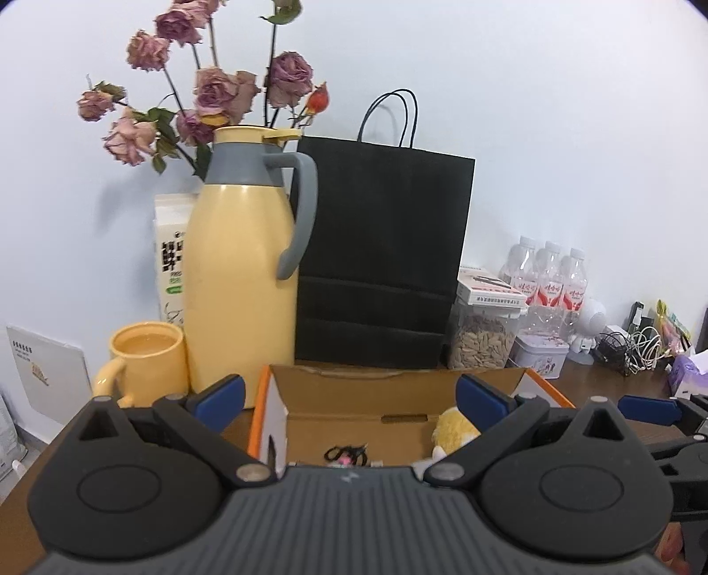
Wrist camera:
Find the real distance, not the image one, between pixel (340, 355) and pixel (261, 451). Answer in centimeters. Roughly is fine. Answer: Around 29 cm.
Find the real distance, not the image one, between pixel (324, 206) and pixel (555, 487). Answer in centimeters. Roughly is fine. Answer: Around 44 cm.
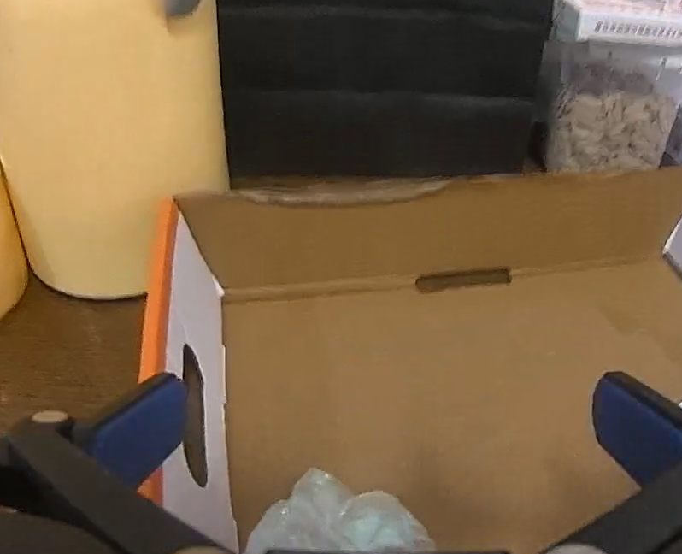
Find the real distance, not the image one, between pixel (400, 476) and pixel (334, 240). Answer in centimeters. Roughly is fine. Answer: Around 13 cm.
Find the real distance, not the image one, between pixel (40, 452) and pixel (243, 51). Answer in centimeters. Roughly is fine. Answer: Around 39 cm.
